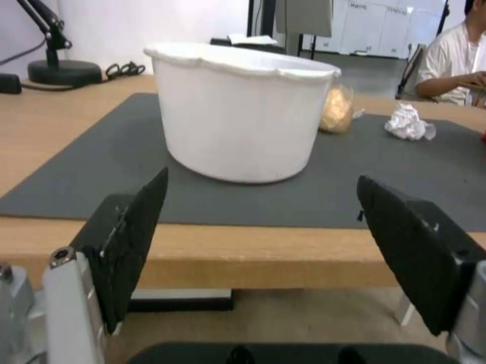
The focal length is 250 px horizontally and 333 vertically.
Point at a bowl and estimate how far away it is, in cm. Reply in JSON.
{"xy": [237, 111], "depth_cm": 24.0}
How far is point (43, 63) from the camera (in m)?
0.589
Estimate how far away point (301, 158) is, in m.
0.305
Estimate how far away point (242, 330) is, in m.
1.049
